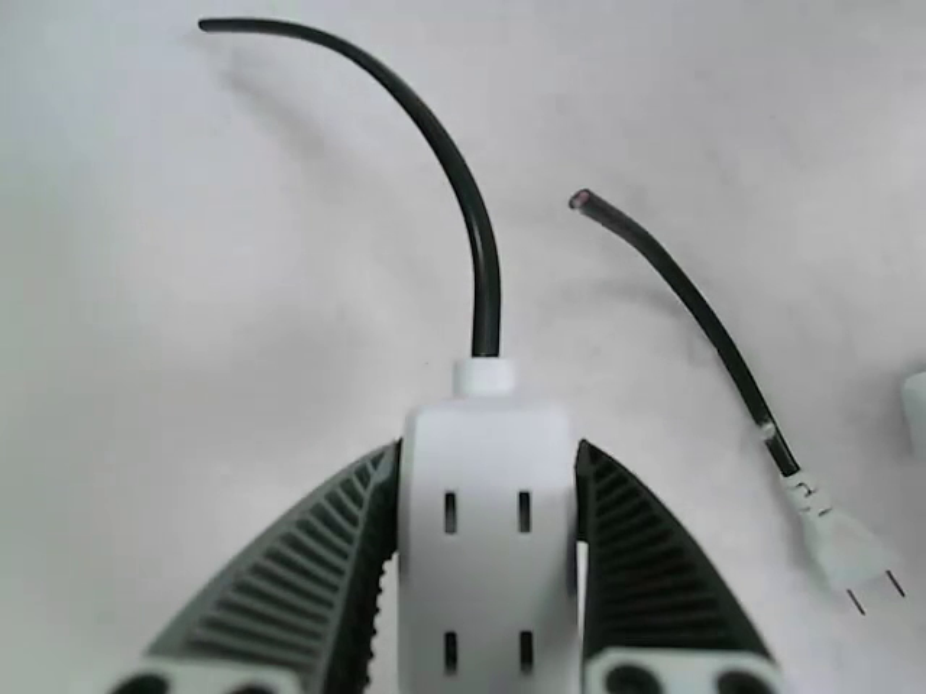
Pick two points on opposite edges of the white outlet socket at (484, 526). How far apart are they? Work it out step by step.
Physical span ≈ 2.9 cm
Opposite edges: (398, 526), (573, 526)
Span in pixels = 573 - 398 = 175 px
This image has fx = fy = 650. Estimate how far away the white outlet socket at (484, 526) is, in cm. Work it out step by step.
Depth = focal length * physical span / span in pixels = 650 * 2.9 / 175 = 10.8 cm
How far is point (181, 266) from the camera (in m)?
0.195
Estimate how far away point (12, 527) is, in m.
0.227
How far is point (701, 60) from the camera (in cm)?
16.8
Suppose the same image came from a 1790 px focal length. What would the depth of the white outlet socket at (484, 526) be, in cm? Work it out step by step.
Depth = focal length * physical span / span in pixels = 1790 * 2.9 / 175 = 29.7 cm
